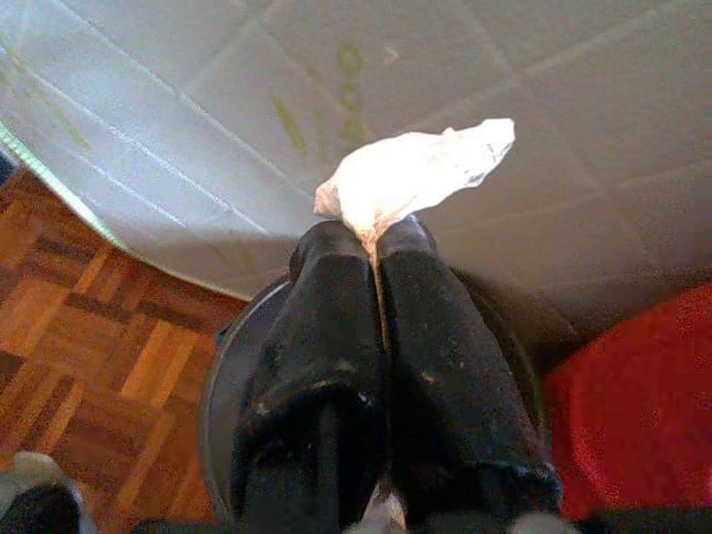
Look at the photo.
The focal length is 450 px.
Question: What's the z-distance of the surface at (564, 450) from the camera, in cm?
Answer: 34.5 centimetres

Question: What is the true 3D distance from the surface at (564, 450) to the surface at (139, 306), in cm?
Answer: 64.2 centimetres

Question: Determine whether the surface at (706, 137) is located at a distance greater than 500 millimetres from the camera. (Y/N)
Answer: N

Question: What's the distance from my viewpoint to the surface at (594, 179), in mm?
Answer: 253 millimetres

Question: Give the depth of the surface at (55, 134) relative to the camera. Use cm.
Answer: 42.0 centimetres

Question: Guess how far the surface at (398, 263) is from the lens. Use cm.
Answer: 7.5 centimetres

